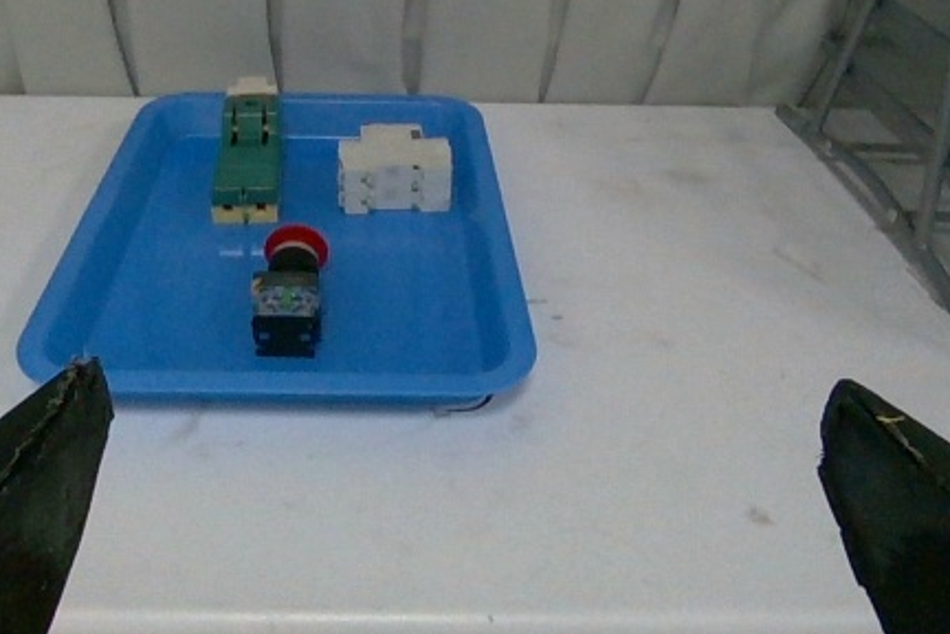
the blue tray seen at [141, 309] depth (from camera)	51 cm
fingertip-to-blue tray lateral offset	left: 14 cm
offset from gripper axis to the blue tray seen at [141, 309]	left: 14 cm; down: 25 cm
